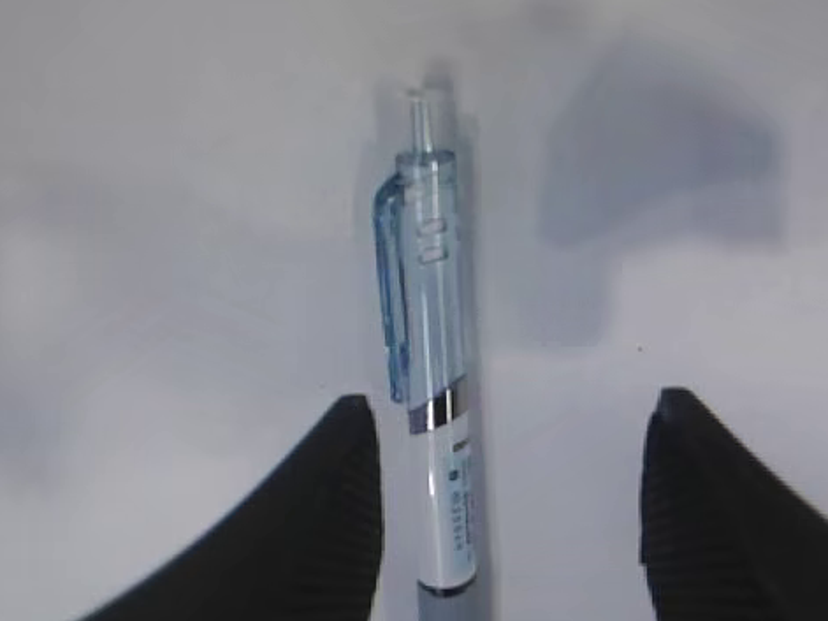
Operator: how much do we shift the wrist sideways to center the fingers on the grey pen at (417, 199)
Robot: 1.5 cm to the left
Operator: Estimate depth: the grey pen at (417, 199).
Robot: 15.4 cm
